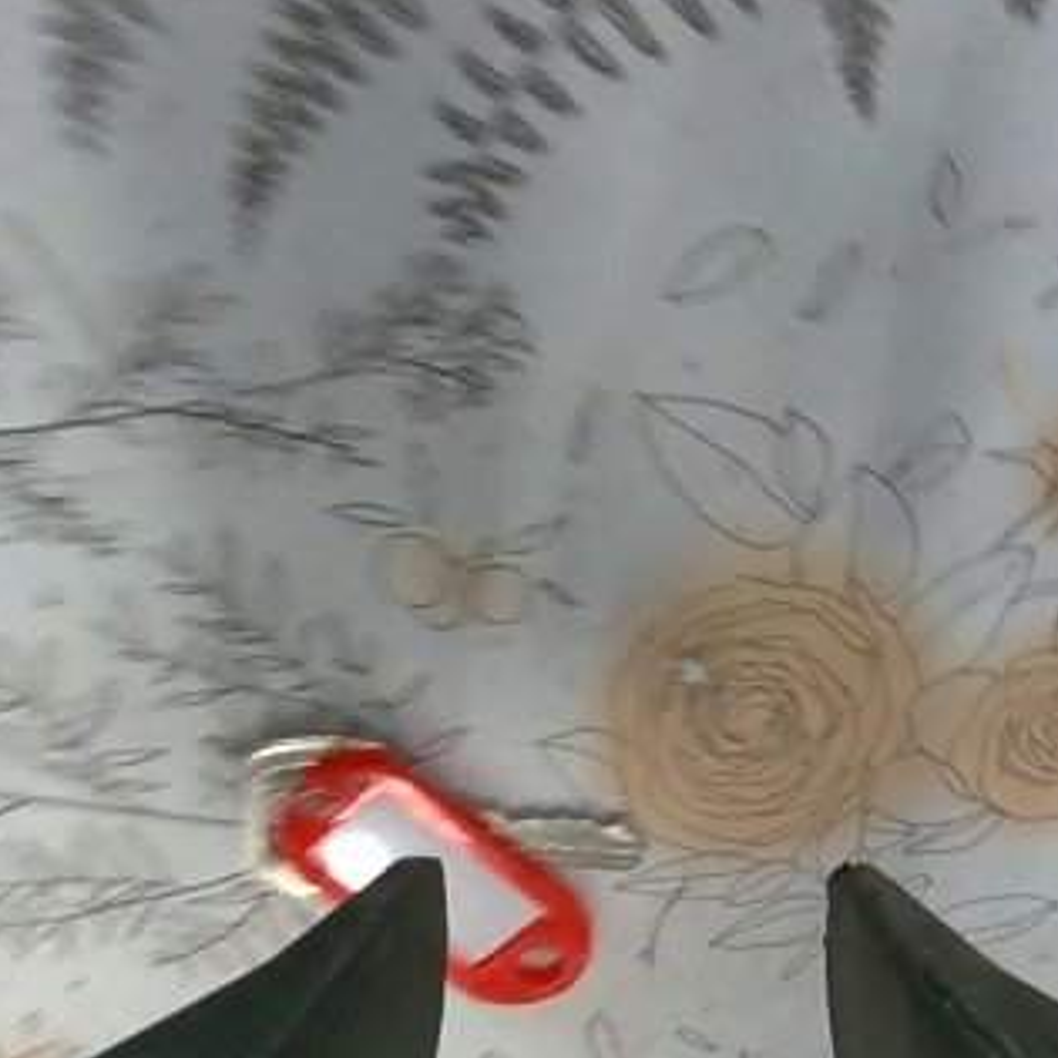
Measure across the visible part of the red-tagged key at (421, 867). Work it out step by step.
Actual span ≈ 4.8 cm
Edges: (300, 783), (579, 976)
Span in pixels = √((579 - 300)² + (976 - 783)²) = 339 px
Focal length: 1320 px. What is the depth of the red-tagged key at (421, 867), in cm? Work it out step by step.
Depth = focal length · actual span / span in pixels = 1320 · 4.8 / 339 = 18.7 cm
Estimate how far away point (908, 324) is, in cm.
15.0
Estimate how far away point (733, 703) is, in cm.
17.0
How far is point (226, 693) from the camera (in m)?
0.16
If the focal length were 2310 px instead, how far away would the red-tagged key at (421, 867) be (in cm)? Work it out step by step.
Depth = focal length · actual span / span in pixels = 2310 · 4.8 / 339 = 32.7 cm
